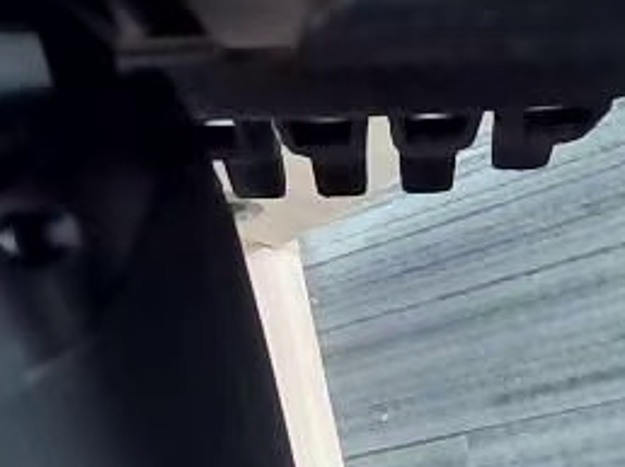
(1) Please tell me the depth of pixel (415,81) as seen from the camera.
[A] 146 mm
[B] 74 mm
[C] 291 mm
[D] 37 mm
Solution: [B] 74 mm
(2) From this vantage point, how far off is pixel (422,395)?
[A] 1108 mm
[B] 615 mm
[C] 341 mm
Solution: [B] 615 mm
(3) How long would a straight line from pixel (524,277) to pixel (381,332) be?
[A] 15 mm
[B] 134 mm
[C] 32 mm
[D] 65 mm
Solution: [B] 134 mm
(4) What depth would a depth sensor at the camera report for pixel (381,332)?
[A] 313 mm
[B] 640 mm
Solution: [B] 640 mm
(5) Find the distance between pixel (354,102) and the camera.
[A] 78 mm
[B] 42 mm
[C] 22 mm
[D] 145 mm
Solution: [A] 78 mm
